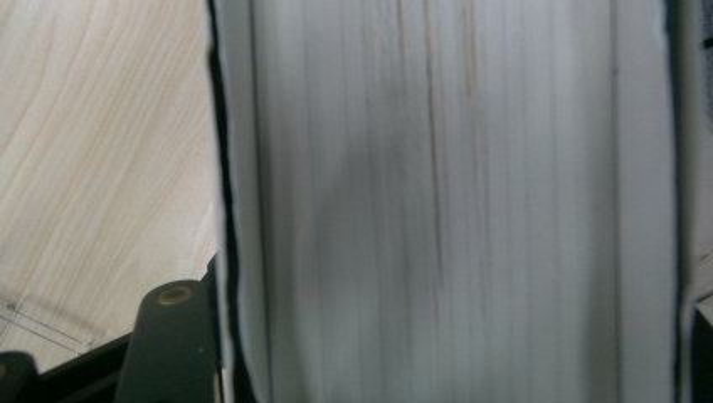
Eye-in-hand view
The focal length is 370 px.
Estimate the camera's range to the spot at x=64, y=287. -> Looks like 23.8 centimeters.
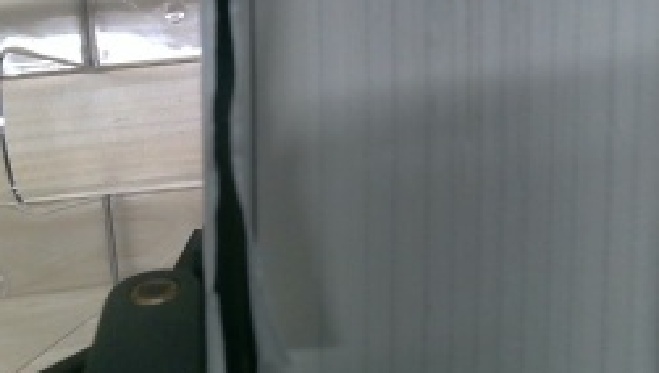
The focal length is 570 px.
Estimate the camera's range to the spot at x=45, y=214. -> Looks like 25.2 centimeters.
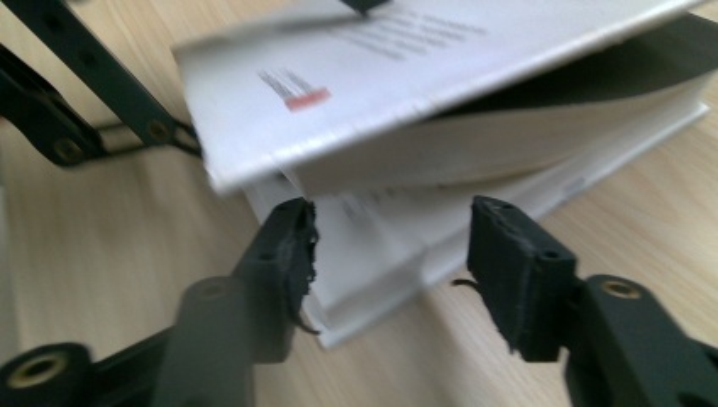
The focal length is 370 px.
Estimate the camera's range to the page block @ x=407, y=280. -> Looks like 13.4 centimeters.
